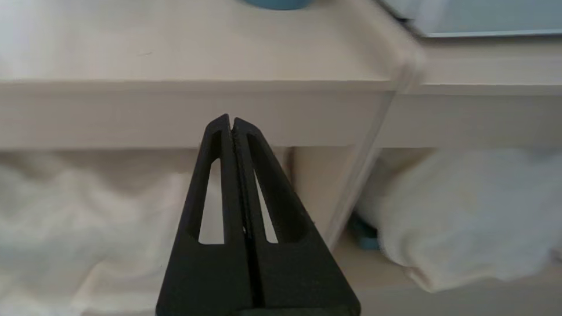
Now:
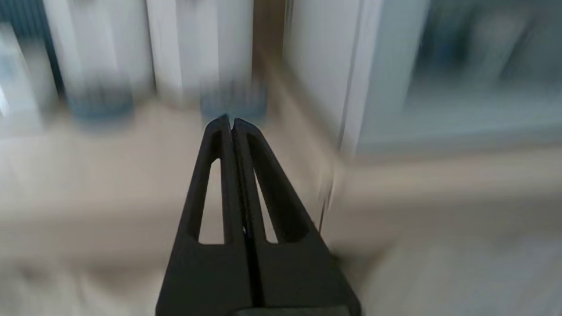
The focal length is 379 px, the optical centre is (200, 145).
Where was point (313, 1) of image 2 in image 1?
out of view
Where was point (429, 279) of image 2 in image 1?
[452, 194]
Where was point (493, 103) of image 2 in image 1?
out of view
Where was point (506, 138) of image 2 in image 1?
out of view
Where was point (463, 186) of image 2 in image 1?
[552, 84]
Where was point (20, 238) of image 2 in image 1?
[29, 118]
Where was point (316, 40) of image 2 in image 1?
out of view
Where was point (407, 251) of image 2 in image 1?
[440, 164]
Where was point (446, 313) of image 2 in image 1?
[460, 228]
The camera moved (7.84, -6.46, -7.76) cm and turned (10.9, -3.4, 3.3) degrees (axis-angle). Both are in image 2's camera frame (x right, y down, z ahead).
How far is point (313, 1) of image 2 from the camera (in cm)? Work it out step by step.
In image 1: out of view, so can't triangulate
Depth ≈ 63.3 cm
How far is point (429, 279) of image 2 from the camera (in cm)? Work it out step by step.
In image 1: (452, 194)
Lens distortion: small
Corrected for the turn = (452, 194) rotated by (-10.9, 3.4, -3.3) degrees = (502, 257)
Disparity in x = 502 - 429 = 73 px
Pixels from centre = 502 - 200 = 302 px
Depth = (focal length · move right - pixels from centre · move ahead) / disparity = (379 · 7.84 - 302 · (-7.76)) / 73 = (2971.36 - (-2343.52)) / 73 = 5314.88 / 73 = 72.8 cm
